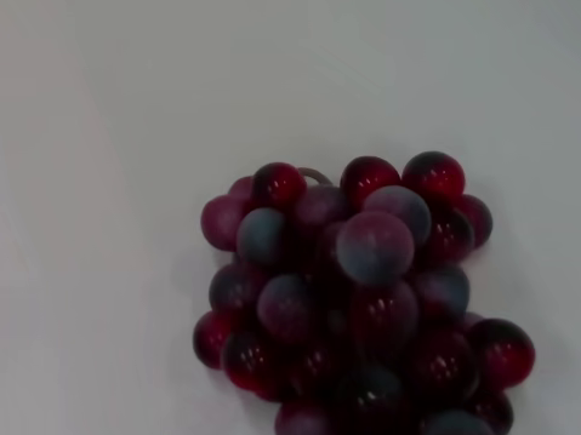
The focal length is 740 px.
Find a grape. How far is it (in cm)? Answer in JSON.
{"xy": [374, 244], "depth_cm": 19.2}
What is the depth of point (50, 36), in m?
0.329
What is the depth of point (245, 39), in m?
0.310
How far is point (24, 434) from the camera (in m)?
0.250
